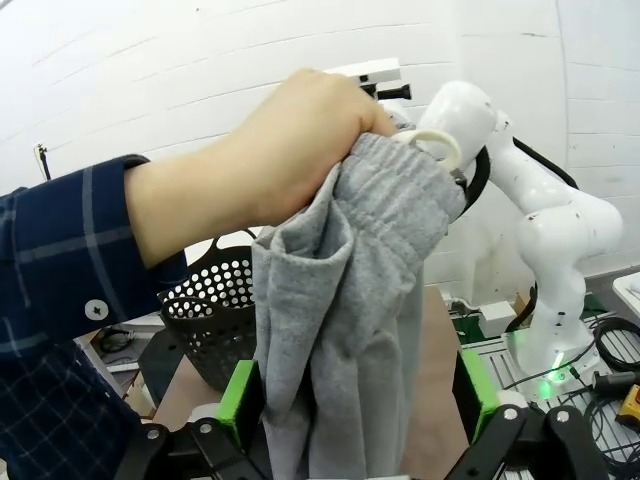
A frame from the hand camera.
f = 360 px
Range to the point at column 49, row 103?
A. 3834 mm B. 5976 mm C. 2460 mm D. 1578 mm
D
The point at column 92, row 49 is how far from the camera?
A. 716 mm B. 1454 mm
B
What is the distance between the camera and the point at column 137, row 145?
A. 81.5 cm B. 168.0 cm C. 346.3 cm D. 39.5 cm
B
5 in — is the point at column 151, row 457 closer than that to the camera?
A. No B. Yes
B
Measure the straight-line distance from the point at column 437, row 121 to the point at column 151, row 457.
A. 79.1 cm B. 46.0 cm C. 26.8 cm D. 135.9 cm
B
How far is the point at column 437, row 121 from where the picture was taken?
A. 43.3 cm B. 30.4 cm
A
